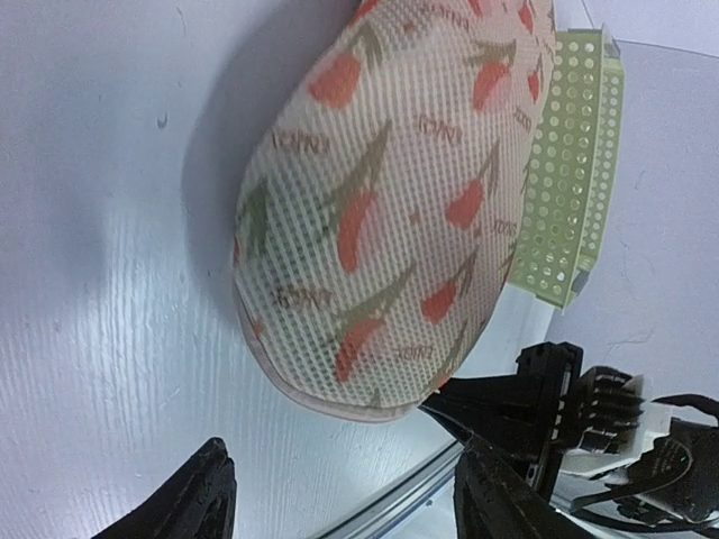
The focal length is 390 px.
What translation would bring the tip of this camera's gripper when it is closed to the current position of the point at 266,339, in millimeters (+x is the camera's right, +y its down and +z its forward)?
(-30, -24, 48)

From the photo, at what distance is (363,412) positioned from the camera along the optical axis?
6.43 inches

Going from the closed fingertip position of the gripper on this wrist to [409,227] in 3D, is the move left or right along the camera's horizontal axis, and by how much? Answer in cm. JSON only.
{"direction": "right", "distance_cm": 2.4}

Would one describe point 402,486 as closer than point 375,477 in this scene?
No

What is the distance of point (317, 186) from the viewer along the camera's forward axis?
0.129 metres

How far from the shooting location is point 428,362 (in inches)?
6.95

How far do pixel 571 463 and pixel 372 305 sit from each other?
15.5 centimetres

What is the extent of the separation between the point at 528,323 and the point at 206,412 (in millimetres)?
542

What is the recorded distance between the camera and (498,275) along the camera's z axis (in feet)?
0.633

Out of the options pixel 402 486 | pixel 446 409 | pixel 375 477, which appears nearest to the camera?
pixel 446 409

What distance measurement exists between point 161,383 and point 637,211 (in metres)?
0.822

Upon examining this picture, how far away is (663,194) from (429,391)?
0.726 meters

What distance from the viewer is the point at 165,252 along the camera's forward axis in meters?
0.140

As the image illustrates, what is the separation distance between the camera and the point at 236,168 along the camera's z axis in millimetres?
152

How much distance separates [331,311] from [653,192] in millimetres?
775

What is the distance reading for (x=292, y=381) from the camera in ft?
0.480

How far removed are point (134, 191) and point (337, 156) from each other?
7.5 cm

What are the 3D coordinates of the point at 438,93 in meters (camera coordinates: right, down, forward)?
(0.034, -0.065, 0.135)

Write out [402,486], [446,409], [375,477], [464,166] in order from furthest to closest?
1. [402,486]
2. [375,477]
3. [446,409]
4. [464,166]

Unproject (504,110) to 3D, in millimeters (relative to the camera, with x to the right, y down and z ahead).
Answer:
(70, -69, 155)

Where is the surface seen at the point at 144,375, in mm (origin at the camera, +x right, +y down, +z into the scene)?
(-89, 48, 145)

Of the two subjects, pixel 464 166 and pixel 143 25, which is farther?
pixel 464 166

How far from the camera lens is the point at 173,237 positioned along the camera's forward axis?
140 millimetres

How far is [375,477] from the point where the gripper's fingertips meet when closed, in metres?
0.292

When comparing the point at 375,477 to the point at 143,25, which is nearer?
the point at 143,25

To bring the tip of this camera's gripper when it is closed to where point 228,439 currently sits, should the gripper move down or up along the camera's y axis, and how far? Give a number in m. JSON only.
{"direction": "down", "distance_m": 0.045}

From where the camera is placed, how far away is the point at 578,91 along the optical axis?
0.280m
